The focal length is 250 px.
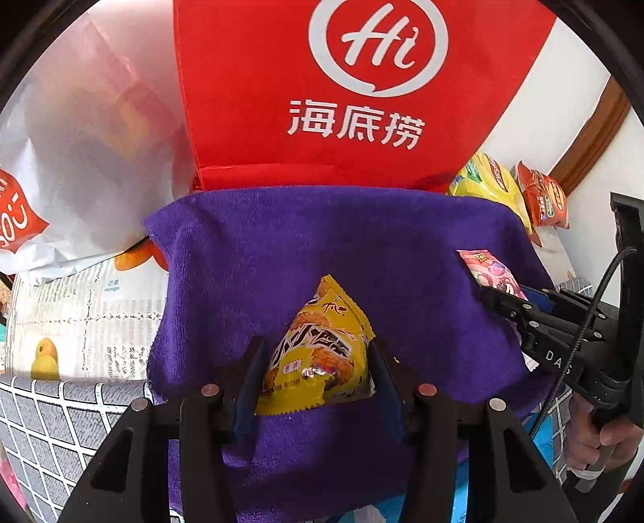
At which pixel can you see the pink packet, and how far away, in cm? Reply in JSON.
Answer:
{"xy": [489, 272], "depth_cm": 17.4}

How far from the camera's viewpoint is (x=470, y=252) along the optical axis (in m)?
0.198

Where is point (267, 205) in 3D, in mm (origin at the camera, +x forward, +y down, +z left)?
(170, -54, 36)

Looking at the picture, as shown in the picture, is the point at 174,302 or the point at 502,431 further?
the point at 174,302

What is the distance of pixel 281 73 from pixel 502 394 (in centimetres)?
28.7

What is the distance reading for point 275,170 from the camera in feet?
0.550

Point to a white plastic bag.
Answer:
(81,141)

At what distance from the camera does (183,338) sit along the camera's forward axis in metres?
0.116

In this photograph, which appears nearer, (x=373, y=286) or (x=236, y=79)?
(x=236, y=79)

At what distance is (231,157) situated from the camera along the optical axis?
151mm

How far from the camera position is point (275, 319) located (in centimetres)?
15.9

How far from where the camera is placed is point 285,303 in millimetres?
165

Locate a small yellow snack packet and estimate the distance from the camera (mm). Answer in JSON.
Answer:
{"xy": [318, 354], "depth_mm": 91}

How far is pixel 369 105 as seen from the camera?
0.420ft

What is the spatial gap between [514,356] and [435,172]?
18.7 cm

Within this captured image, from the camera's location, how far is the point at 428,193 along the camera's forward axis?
0.652ft

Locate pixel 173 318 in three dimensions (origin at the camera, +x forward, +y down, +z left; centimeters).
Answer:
(12.1, 2.1, 8.1)

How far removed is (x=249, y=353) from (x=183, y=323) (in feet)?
0.172

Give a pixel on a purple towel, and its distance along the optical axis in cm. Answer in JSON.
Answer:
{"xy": [322, 241], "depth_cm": 18.8}

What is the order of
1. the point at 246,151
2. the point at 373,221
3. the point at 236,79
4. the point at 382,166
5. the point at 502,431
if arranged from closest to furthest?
the point at 502,431, the point at 236,79, the point at 246,151, the point at 382,166, the point at 373,221

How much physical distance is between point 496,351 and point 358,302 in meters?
0.140

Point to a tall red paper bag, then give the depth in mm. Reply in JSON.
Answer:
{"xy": [362, 101], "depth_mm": 125}
